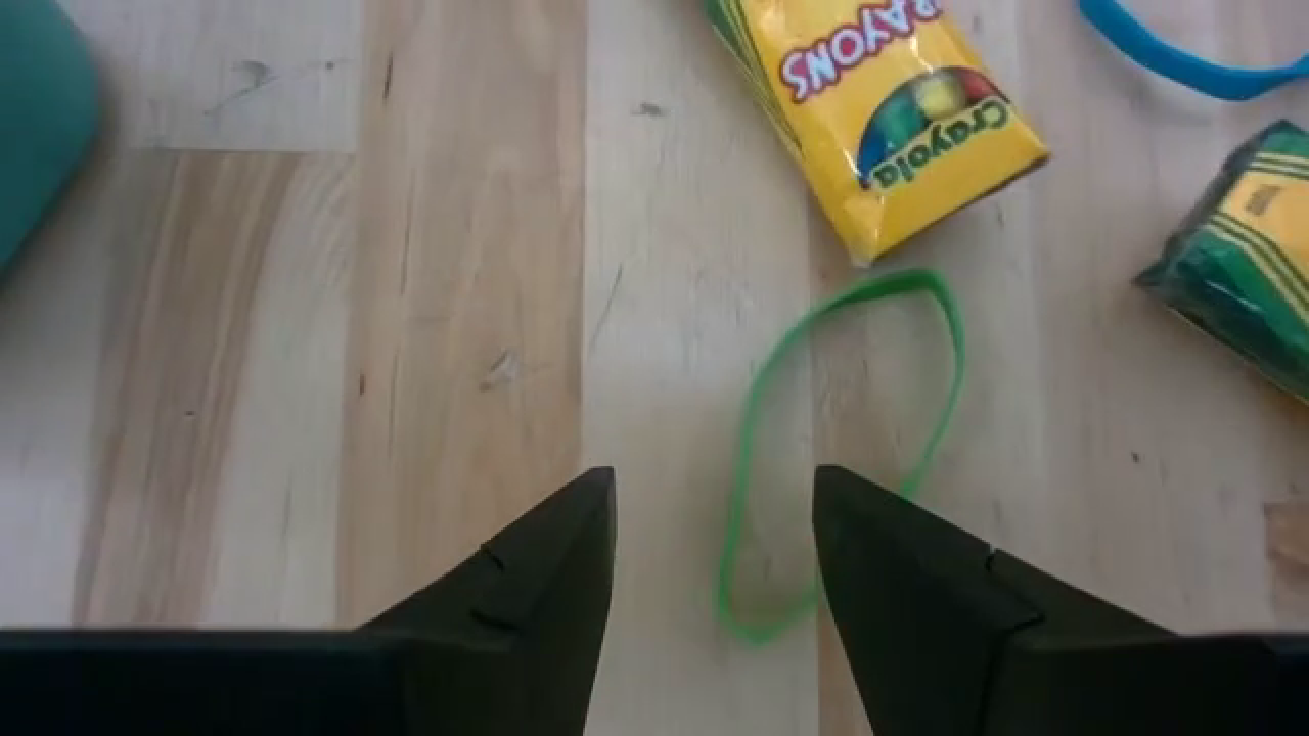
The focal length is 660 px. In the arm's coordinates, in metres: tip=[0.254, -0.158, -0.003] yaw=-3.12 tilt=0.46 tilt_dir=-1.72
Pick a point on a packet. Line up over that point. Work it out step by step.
Packet: pixel (1224, 277)
Spot straight below the gripper: (711, 486)
Error right in the image ≈ 0.087 m
Error up in the image ≈ 0.035 m
Image right, in the arm's axes = (cos(yaw), sin(yaw)) = (cos(-3.12), sin(-3.12)) = (-1.000, -0.022)
Image up, in the arm's axes = (-sin(yaw), cos(yaw)) = (0.022, -1.000)
Move = error right × image right + error up × image up = 0.087 × (-1.000, -0.022) + 0.035 × (0.022, -1.000) = (-0.086, -0.037) m
New position = tip + move = (0.254, -0.158) + (-0.086, -0.037) = (0.168, -0.195) m
Distance to move = √((-0.086)² + (-0.037)²) = 0.094 m
Lined up to begin with (within 0.02 m)? 0.094 ≥ 0.02, so no
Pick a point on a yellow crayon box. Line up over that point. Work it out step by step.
Yellow crayon box: pixel (907, 133)
Spot straight below the gripper: (711, 486)
Error right in the image ≈ 0.030 m
Error up in the image ≈ 0.057 m
Image right, in the arm's axes = (cos(yaw), sin(yaw)) = (cos(-3.12), sin(-3.12)) = (-1.000, -0.022)
Image up, in the arm's axes = (-sin(yaw), cos(yaw)) = (0.022, -1.000)
Move = error right × image right + error up × image up = 0.030 × (-1.000, -0.022) + 0.057 × (0.022, -1.000) = (-0.029, -0.058) m
New position = tip + move = (0.254, -0.158) + (-0.029, -0.058) = (0.225, -0.216) m
Distance to move = √((-0.029)² + (-0.058)²) = 0.065 m
Lined up to begin with (within 0.02 m)? 0.065 ≥ 0.02, so no
